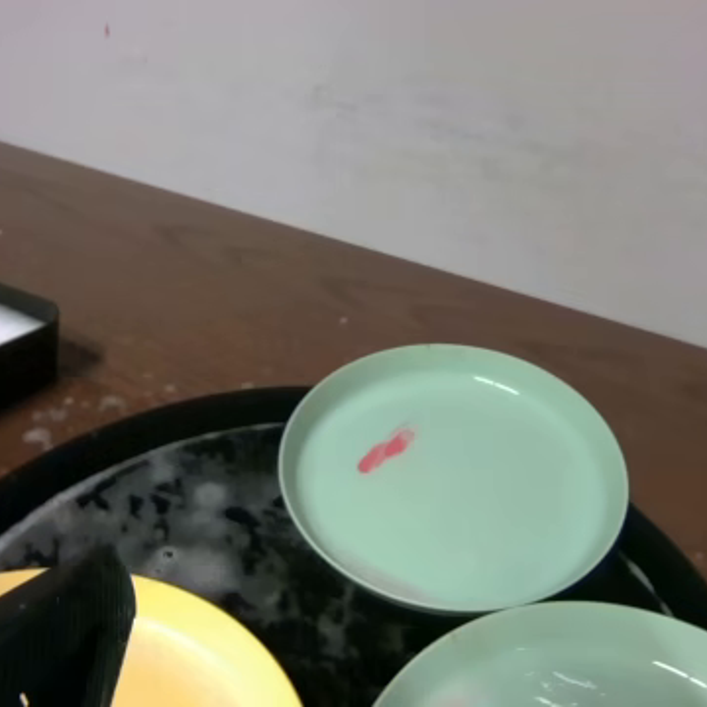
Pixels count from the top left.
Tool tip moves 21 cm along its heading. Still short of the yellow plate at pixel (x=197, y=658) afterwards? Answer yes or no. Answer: No
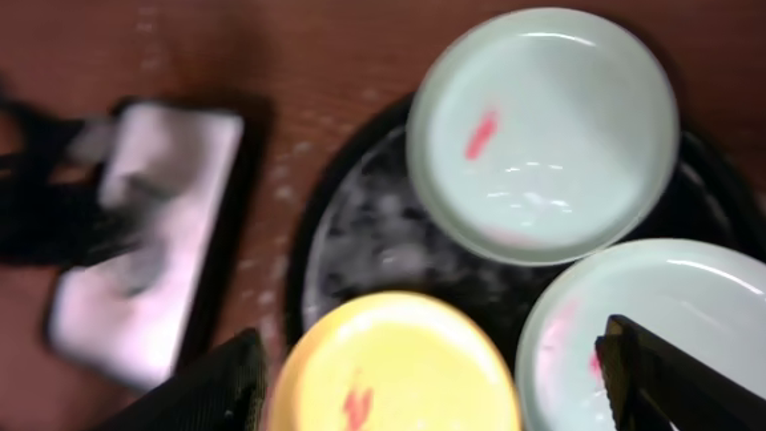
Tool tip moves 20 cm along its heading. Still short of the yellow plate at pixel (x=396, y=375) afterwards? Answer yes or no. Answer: No
